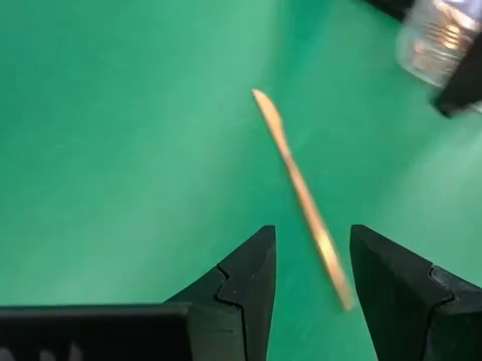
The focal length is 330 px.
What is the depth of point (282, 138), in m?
0.310
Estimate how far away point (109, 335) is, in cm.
3.6
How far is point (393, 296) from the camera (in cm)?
7.4
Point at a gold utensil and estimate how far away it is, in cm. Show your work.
Position in the image: (271, 114)
Endpoints: (261, 91), (351, 308)
Apparent span = sqrt((351 - 261)^2 + (308 - 91)^2) = 235 px
Actual span ≈ 21.9 cm
Depth = focal length * actual span / apparent span = 330 * 21.9 / 235 = 30.8 cm
